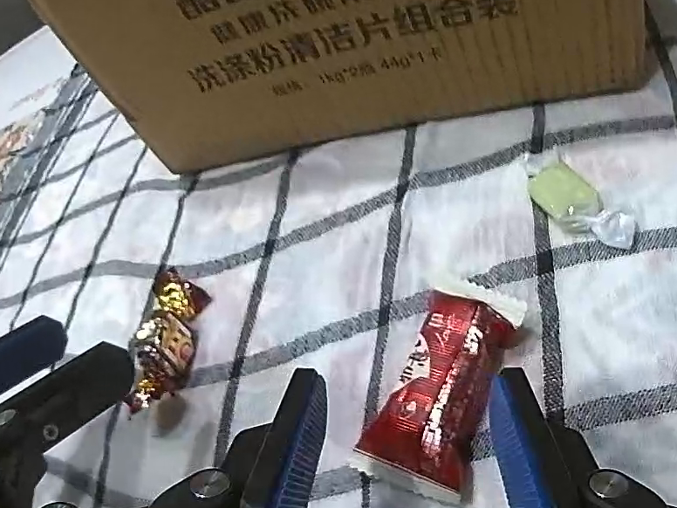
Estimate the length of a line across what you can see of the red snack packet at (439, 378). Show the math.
Actual size ≈ 6.3 cm
Endpoints: (403, 486), (472, 284)
Size in the image = sqrt((472 - 403)^2 + (486 - 284)^2) = 213 px
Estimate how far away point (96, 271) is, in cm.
24.9
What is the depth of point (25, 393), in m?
0.118
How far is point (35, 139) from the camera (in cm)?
39.4
